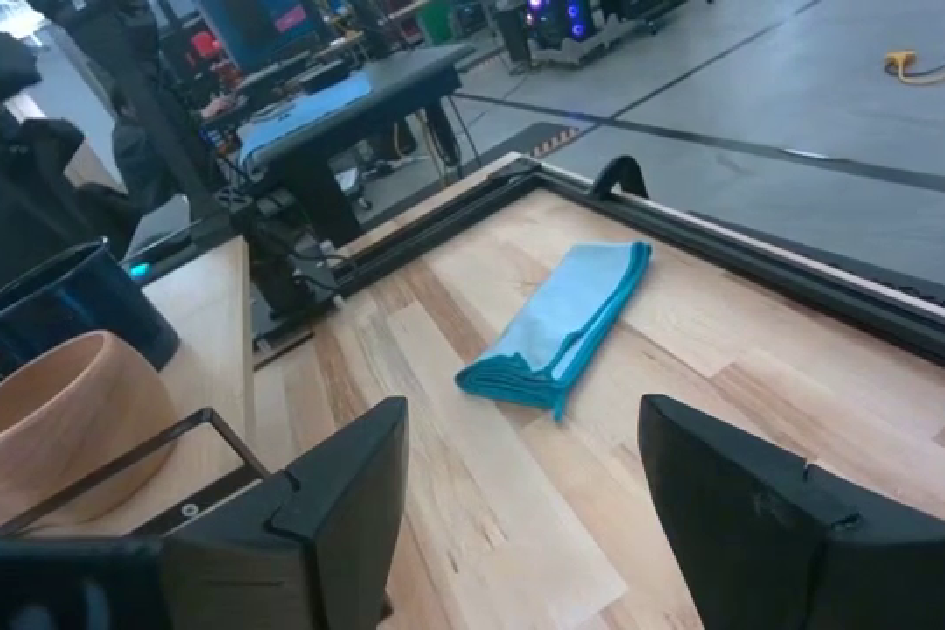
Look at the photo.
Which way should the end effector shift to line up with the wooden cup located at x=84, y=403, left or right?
left
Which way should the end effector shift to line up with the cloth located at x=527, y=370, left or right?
right
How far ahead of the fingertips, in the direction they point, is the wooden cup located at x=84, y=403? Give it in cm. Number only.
14.0
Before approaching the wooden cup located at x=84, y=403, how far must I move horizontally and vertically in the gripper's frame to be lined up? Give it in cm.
19.3 left; 7.5 down
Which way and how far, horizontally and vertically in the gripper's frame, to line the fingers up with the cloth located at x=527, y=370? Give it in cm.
3.5 right; 13.7 down
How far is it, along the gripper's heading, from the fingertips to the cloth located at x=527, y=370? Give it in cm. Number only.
30.6
